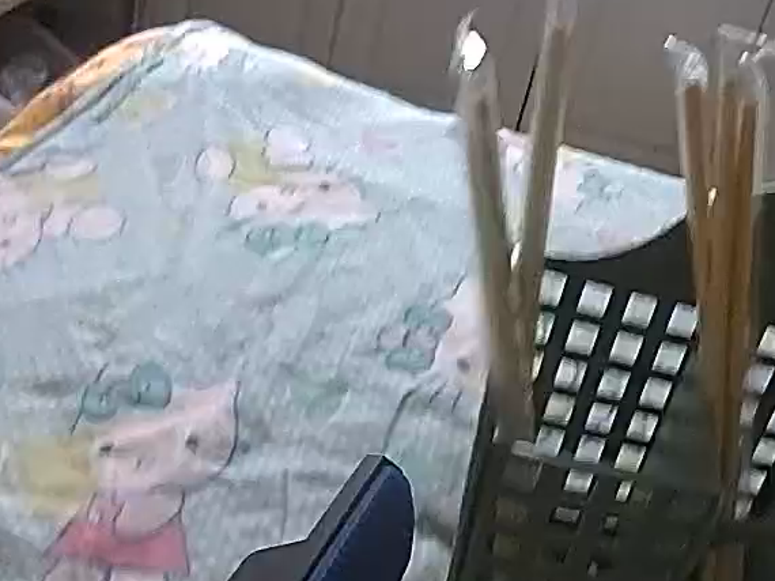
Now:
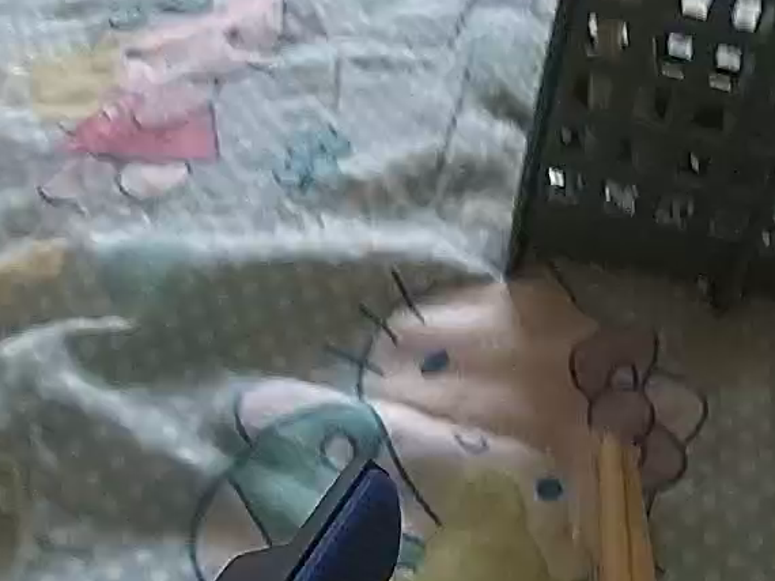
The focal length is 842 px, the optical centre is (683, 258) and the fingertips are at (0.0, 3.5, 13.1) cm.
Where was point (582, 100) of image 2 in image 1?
[490, 553]
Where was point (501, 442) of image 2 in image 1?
out of view
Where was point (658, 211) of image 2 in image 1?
out of view
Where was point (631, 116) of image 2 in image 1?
[533, 563]
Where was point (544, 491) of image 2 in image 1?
out of view
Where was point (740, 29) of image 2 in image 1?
[619, 503]
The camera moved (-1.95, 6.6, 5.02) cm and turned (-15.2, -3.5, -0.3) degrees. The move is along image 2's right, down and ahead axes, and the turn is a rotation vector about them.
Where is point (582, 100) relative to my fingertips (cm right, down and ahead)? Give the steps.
In image 1: (490, 553)
Lens distortion: too large to triangulate
Estimated depth ≈ 18.8 cm
Right of the camera = (x - centre x) × depth / focal length = (582 - 683) × 18.8 / 842 = -2.3 cm
Down from the camera = (y - centre y) × depth / focal length = (100 - 258) × 18.8 / 842 = -3.5 cm
From the fingertips = (right, down, depth) - fingertips = (-2.3, -3.5, 18.8) - (0.0, 3.5, 13.1) = (-2.3, -7.0, 5.7) cm
Between the fingers? no
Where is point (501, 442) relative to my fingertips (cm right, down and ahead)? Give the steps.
In image 1: out of view, so can't triangulate
Estimated depth ≈ 17.7 cm
Right of the camera ≈ -4.0 cm
Down from the camera ≈ 4.0 cm
From the fingertips = (right, down, depth) - fingertips = (-4.0, 4.0, 17.7) - (0.0, 3.5, 13.1) = (-4.0, 0.5, 4.6) cm
Between the fingers? no
